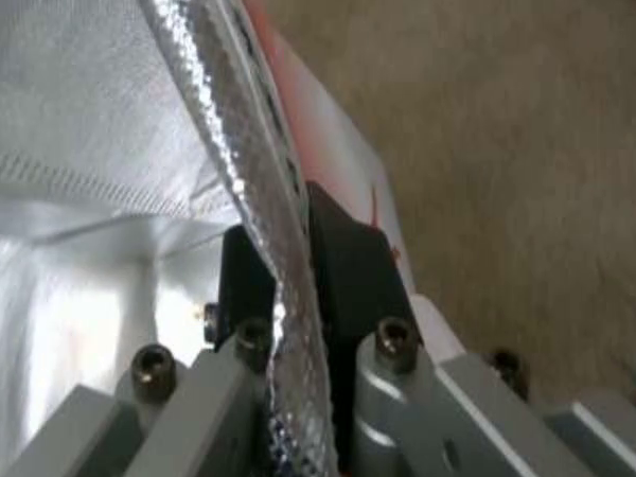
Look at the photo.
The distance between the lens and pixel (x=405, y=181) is 26 inches.
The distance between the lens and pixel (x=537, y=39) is 30 inches.
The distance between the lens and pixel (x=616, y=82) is 28 inches.
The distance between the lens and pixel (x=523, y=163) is 27 inches.
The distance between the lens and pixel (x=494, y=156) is 27 inches.
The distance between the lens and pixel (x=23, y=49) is 6 inches.
